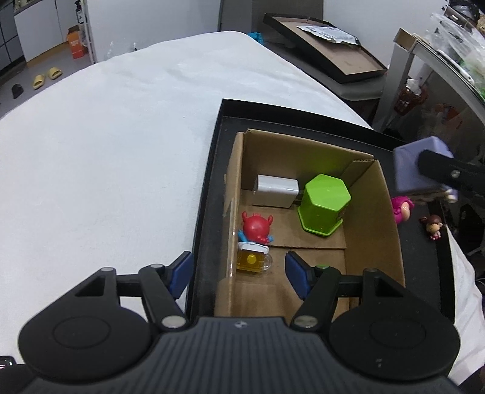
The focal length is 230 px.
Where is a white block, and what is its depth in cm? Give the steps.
Pixel: (277, 191)
Opposite edges: (252, 189), (297, 195)
Size in the image = √((297 - 252)² + (195 - 189)²) = 45 px
Physical size ≈ 5.0 cm
Depth = focal length × physical size / size in the image = 230 × 5.0 / 45 = 25.6 cm
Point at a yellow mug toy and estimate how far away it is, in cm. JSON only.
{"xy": [252, 259], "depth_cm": 21.5}
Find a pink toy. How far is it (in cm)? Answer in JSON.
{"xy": [402, 207], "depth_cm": 27.5}
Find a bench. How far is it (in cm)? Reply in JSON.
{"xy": [106, 145], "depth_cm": 29.8}
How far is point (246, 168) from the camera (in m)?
0.240
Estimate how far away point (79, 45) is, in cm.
117.8
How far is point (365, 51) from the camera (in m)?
0.677
